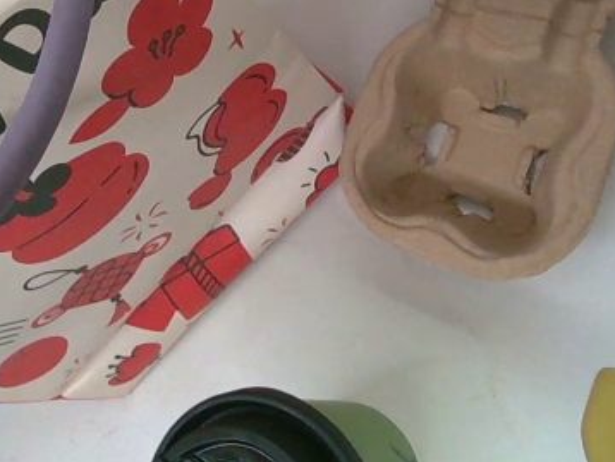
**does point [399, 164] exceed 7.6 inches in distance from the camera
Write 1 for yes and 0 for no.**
1

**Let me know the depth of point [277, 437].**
9.0 inches.

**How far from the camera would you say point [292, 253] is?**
14.4 inches.

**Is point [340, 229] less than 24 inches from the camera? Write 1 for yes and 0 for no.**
1

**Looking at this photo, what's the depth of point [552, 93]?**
11.5 inches.

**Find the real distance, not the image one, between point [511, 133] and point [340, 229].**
3.8 inches.

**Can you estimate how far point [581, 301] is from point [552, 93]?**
3.6 inches.

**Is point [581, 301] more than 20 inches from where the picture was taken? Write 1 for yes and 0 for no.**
0

